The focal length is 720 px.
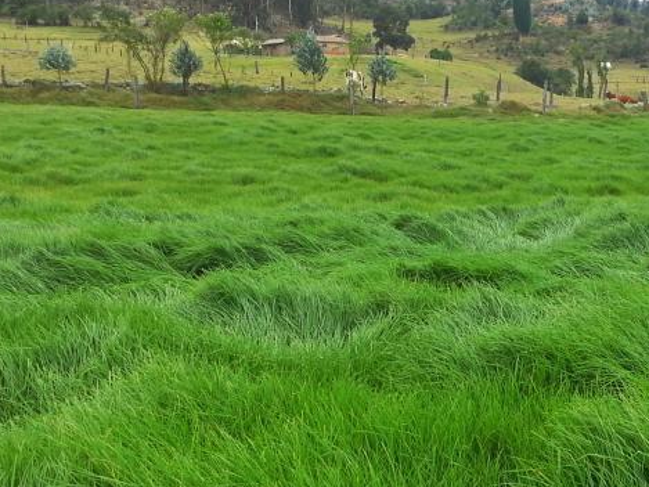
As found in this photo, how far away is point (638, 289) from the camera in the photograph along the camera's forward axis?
3.88m

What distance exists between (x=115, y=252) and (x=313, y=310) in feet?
8.87

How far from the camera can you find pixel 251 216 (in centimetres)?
869

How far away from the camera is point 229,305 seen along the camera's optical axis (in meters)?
4.58

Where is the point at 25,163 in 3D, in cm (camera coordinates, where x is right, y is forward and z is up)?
(-589, 1588, 158)

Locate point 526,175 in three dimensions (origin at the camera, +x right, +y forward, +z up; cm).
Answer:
(417, 1434, 142)

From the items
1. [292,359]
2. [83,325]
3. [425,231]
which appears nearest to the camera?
[292,359]

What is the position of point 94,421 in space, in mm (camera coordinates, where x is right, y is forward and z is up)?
(-708, 2413, -567)

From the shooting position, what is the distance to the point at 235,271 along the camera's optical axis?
5.54m

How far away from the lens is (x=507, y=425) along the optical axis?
2.25m

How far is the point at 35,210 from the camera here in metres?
10.4

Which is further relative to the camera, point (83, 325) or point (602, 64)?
point (602, 64)

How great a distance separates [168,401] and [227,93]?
4438 centimetres

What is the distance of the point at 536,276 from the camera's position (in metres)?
5.09

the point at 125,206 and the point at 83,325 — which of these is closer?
the point at 83,325

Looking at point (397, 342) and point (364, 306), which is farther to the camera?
point (364, 306)

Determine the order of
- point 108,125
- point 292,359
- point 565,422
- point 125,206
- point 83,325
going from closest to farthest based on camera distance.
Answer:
point 565,422, point 292,359, point 83,325, point 125,206, point 108,125

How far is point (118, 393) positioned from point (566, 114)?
142 feet

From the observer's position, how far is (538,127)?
26.6m

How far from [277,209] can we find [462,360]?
6853mm

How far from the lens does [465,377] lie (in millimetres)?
2858

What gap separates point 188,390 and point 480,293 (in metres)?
2.10

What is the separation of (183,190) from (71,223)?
4.63 metres
